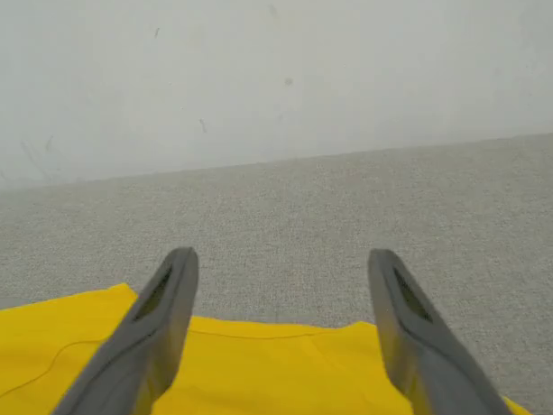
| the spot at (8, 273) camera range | 13.8in |
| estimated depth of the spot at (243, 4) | 20.3in |
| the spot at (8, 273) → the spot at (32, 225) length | 3.0in |
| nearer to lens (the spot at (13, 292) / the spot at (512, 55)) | The spot at (13, 292) |
